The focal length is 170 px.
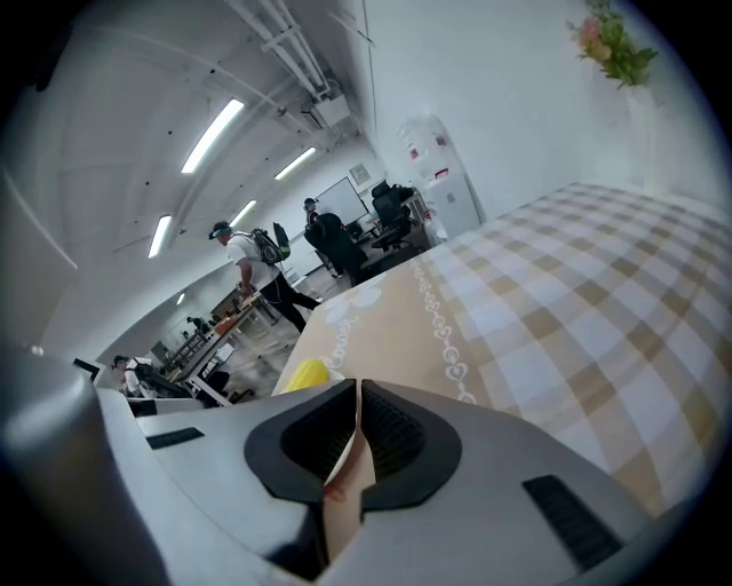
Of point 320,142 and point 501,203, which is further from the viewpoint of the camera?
point 320,142

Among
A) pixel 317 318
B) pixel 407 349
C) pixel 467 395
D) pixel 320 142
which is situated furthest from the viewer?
pixel 320 142

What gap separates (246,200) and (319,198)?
158.9cm

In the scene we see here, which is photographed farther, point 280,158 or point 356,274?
point 280,158

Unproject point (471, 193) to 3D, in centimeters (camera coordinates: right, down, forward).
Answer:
(61.5, -55.2, 81.9)

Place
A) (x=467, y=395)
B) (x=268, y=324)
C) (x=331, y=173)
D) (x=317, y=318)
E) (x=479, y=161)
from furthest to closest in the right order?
(x=331, y=173) > (x=268, y=324) > (x=479, y=161) > (x=317, y=318) > (x=467, y=395)

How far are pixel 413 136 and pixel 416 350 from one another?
1117 mm

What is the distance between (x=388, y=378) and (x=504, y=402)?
0.106 meters

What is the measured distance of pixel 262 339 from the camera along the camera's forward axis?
7.169ft

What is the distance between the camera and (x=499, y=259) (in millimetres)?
204

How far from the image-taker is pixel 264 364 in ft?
5.165

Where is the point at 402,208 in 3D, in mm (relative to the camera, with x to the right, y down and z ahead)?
(391, -855, 1694)

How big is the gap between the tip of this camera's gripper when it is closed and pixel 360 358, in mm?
104

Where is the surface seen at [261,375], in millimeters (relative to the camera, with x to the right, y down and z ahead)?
(-1014, 846, 1422)

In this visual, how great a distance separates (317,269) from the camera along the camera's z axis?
11.074ft

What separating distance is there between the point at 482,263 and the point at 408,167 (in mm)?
1811

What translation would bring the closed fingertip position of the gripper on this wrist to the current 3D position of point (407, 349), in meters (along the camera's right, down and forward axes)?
(0.054, 0.013, 0.073)

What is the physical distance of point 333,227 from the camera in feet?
3.546

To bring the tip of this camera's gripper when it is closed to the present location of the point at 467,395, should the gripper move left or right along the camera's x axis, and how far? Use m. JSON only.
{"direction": "right", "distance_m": 0.084}

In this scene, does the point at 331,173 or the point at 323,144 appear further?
the point at 331,173

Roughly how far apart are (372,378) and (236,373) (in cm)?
243.8

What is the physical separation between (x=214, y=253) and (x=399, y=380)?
3.892m

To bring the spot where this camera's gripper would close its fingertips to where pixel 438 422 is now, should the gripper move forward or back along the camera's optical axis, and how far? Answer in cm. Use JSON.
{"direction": "back", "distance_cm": 4.5}

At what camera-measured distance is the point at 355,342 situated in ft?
0.775

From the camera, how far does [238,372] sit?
1709 millimetres

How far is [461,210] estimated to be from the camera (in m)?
0.878

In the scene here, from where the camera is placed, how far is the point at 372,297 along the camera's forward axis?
320 mm
